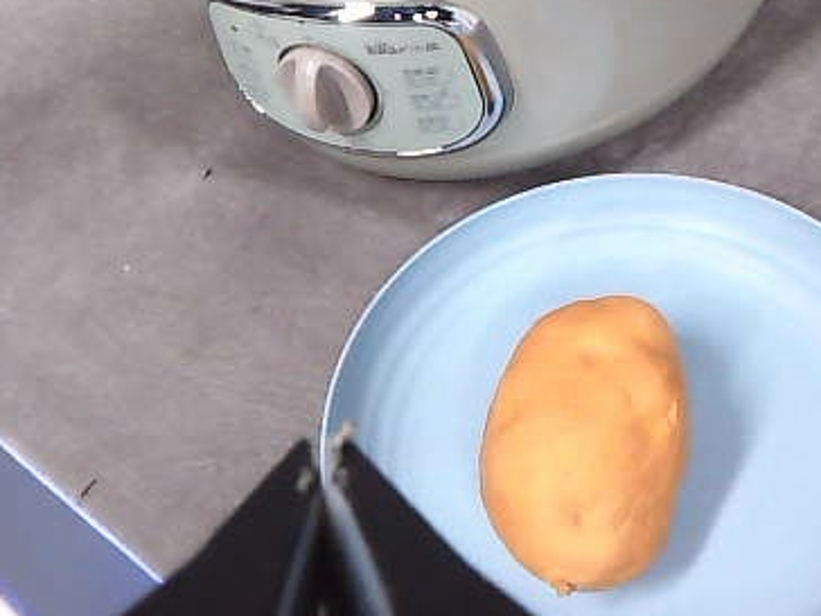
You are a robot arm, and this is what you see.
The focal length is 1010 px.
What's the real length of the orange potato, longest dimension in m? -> 0.088 metres.
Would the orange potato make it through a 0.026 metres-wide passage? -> No.
